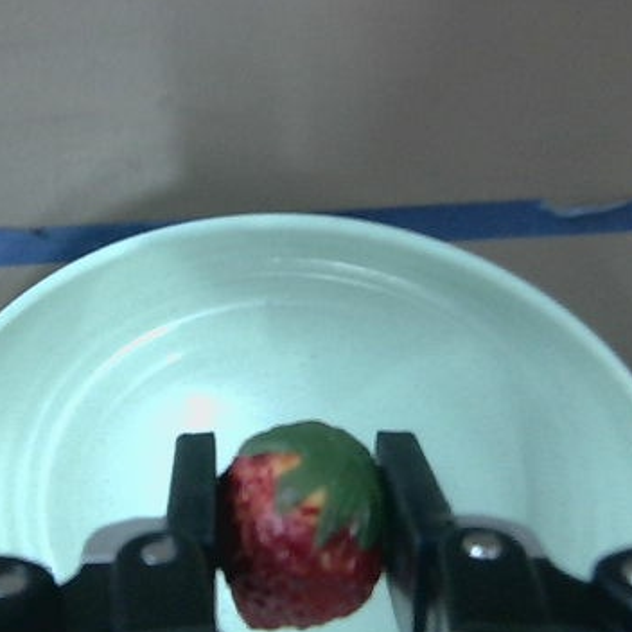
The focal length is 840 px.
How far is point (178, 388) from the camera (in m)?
0.213
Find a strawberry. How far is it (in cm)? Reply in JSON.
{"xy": [302, 494], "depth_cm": 13.1}
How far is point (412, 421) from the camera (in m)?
0.212
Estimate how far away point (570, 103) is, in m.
0.190
